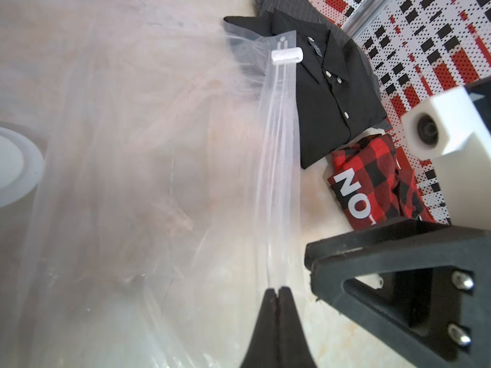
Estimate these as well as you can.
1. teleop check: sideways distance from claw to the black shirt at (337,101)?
10.6 cm right.
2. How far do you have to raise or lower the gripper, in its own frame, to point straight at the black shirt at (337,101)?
4.3 cm up.
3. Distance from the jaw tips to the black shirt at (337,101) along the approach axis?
30.9 cm.
